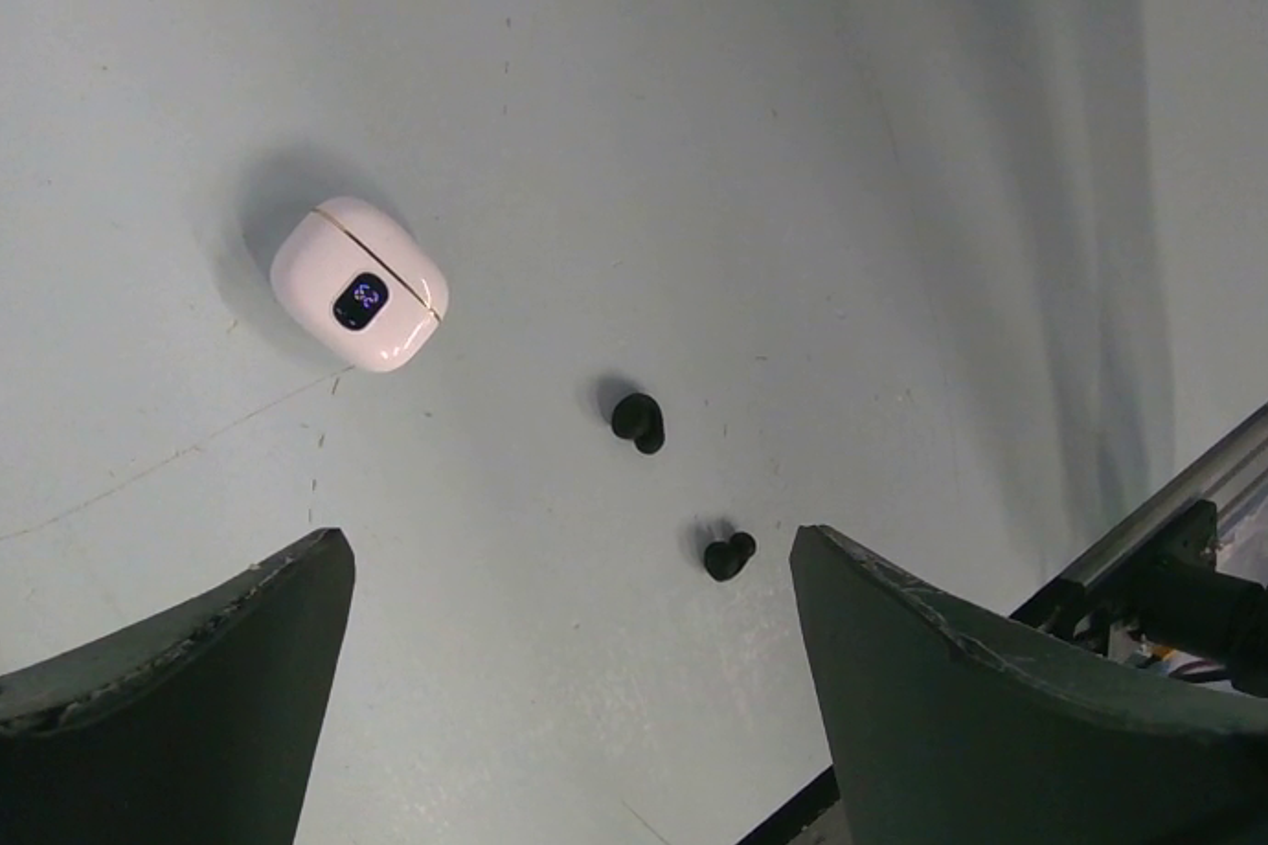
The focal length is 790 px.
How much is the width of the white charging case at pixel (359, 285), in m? ~0.053 m
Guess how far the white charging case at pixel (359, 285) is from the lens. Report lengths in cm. ~24.7 cm
